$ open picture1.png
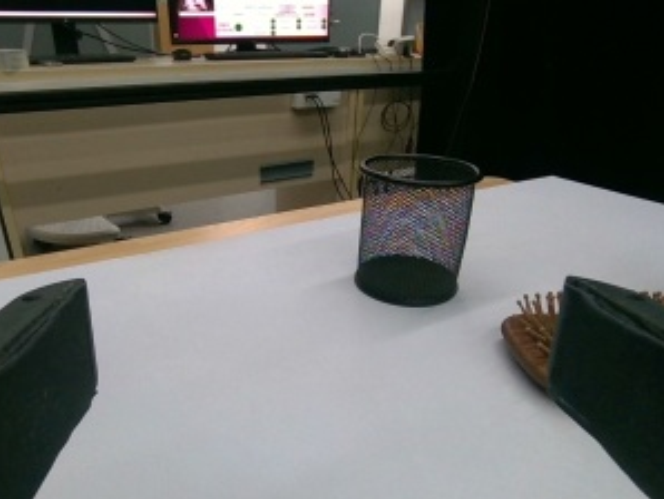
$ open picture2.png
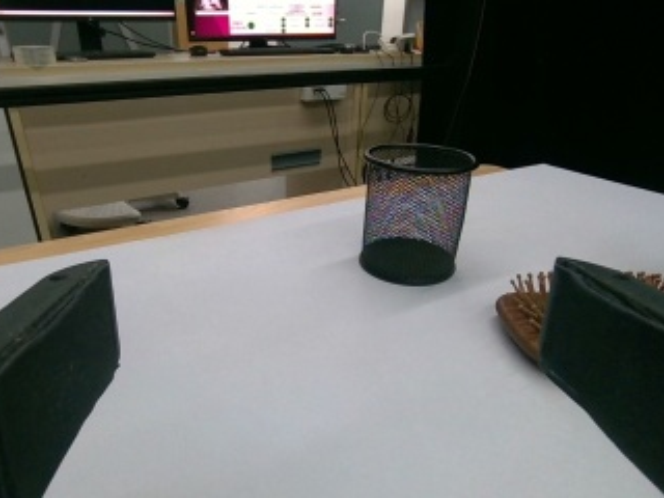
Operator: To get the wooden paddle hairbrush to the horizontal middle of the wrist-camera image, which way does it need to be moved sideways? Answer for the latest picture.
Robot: left
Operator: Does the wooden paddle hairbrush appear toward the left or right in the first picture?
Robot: right
